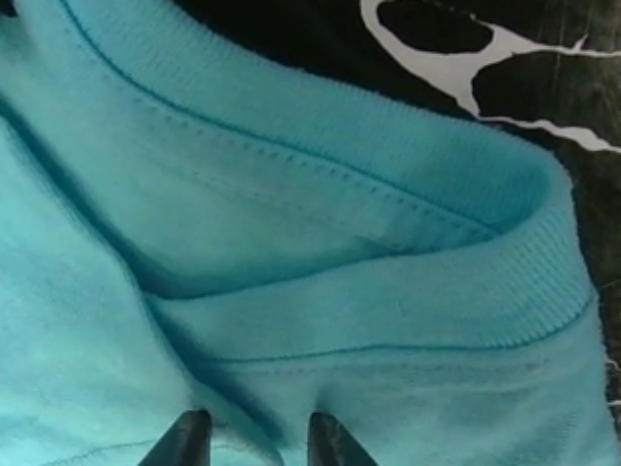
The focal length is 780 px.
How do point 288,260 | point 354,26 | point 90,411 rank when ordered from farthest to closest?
point 90,411 → point 288,260 → point 354,26

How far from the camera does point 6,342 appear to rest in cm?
14.6

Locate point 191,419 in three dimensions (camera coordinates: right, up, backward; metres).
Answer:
(-0.022, -0.034, -0.138)

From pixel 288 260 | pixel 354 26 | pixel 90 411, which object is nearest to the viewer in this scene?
pixel 354 26

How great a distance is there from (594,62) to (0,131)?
0.084 m

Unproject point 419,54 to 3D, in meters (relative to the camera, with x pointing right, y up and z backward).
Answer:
(0.014, 0.023, -0.107)

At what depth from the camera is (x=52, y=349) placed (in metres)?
0.144

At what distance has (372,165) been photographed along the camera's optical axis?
115mm

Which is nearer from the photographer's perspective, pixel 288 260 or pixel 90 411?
pixel 288 260

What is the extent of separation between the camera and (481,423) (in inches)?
5.30

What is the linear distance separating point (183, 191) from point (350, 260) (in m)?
0.028

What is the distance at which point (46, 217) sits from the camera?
0.420 feet

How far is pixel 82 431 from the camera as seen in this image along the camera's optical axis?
0.159m

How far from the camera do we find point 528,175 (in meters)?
0.108

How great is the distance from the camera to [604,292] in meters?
0.121

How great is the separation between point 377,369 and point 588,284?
0.038 m

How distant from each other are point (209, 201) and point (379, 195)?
0.087 feet

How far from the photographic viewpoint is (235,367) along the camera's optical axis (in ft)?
0.464

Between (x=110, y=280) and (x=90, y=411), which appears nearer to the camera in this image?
(x=110, y=280)

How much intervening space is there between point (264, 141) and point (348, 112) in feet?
0.041

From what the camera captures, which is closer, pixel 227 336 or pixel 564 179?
pixel 564 179

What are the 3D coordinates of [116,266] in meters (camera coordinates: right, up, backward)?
(-0.033, -0.006, -0.131)
